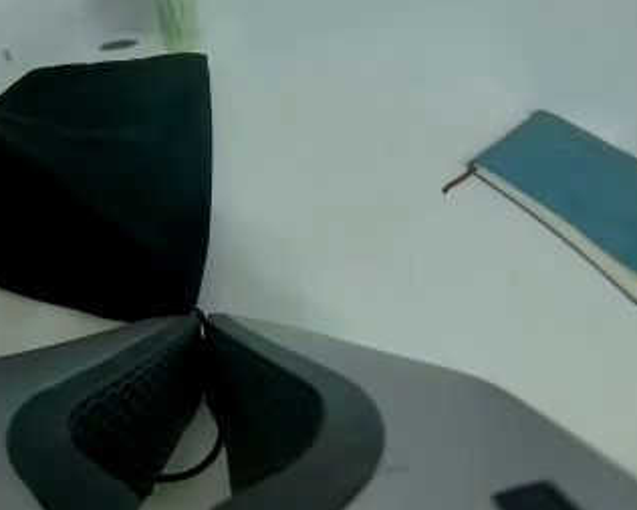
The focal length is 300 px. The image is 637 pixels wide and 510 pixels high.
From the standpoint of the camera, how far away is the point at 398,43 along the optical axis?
0.982 ft

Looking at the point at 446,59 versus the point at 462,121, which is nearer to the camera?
the point at 462,121

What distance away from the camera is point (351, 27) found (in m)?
0.299

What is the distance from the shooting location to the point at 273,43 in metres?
0.337

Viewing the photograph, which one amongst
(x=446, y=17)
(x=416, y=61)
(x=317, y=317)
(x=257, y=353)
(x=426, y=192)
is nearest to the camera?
(x=257, y=353)

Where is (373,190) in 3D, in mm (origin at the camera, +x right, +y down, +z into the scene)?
(33, -36, 183)

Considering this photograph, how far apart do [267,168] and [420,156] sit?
0.104m

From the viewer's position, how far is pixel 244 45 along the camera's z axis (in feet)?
1.108

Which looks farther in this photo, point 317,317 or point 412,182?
point 412,182

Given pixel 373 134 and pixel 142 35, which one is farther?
pixel 142 35

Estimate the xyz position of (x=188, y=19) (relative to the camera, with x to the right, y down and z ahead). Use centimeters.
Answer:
(-15.4, -30.7, 29.2)

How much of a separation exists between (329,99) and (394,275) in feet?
0.572

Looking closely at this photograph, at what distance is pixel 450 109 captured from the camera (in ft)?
0.851

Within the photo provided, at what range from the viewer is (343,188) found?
0.598 ft

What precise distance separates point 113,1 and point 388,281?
629 millimetres

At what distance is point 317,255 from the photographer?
155 millimetres

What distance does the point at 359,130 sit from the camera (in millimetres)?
221

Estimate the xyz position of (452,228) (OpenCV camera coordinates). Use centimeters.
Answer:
(7.2, -1.1, 17.0)

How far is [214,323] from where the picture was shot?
0.101m

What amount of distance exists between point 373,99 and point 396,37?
0.115m

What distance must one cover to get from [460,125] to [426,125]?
0.116 feet

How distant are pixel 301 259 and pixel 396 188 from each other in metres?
0.075

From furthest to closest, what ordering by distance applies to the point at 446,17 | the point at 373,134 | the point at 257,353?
the point at 446,17 → the point at 373,134 → the point at 257,353
